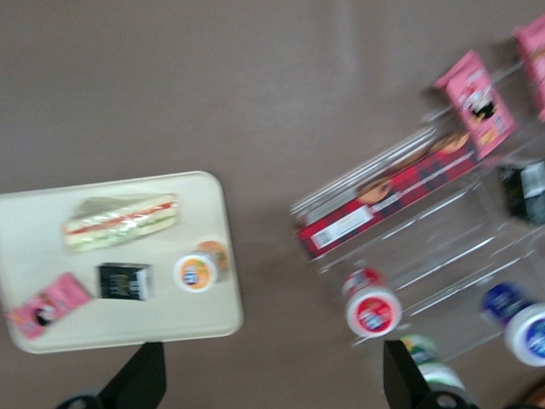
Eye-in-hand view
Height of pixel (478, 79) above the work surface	66 mm
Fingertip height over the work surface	420 mm
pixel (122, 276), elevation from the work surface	29 mm
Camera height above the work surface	562 mm
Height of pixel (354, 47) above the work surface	0 mm
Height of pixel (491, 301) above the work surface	168 mm
